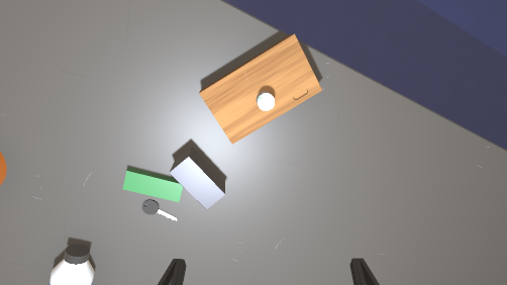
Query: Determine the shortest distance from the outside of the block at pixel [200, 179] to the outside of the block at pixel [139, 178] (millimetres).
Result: 9
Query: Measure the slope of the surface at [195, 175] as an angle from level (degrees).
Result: 0
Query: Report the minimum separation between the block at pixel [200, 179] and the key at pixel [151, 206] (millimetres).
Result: 58
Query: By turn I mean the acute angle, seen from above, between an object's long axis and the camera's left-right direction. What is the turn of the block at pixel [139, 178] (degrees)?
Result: 18
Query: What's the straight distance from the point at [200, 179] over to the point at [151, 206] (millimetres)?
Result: 104
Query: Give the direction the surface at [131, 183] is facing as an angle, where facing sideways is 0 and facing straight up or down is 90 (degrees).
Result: 90
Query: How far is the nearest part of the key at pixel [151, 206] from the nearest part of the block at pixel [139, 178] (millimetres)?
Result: 13
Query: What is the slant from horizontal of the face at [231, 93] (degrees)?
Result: 0
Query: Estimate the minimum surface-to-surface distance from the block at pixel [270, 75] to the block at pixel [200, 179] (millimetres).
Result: 50
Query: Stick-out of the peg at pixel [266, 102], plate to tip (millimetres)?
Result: 19
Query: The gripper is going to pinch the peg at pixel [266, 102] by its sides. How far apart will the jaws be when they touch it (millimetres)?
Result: 21
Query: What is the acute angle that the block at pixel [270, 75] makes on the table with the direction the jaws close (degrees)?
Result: 30
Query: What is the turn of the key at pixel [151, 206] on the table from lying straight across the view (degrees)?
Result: 18
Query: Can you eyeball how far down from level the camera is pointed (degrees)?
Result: 74
